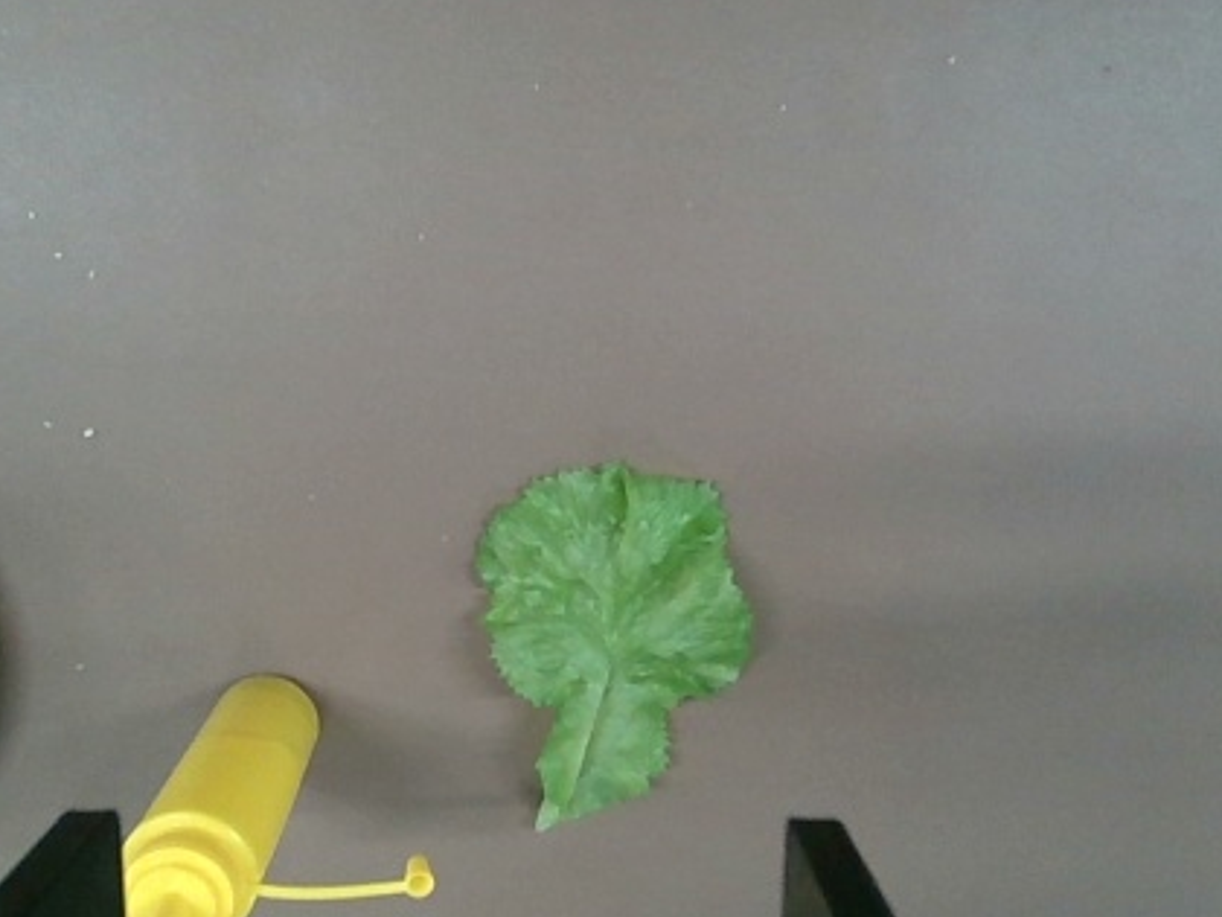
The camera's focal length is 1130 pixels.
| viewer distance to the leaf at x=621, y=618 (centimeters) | 49.5 |
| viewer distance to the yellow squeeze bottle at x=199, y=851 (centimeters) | 36.7 |
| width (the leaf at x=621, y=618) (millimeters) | 111 |
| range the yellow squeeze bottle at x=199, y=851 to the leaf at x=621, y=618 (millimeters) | 203 |
